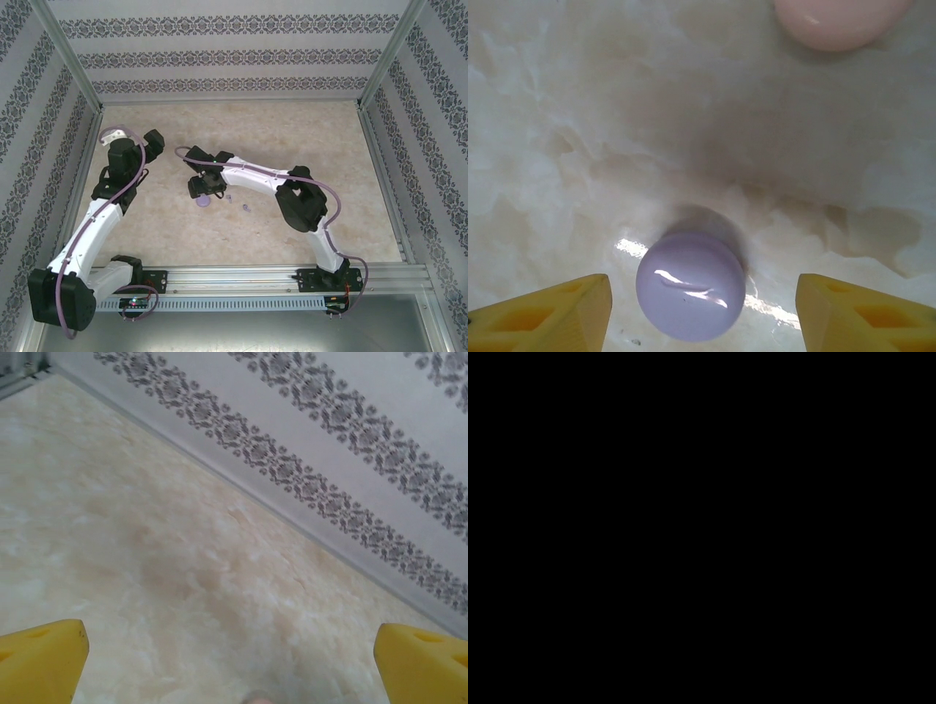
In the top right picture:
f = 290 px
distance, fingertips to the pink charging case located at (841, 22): 0.100 m
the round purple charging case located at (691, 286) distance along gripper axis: 0.020 m
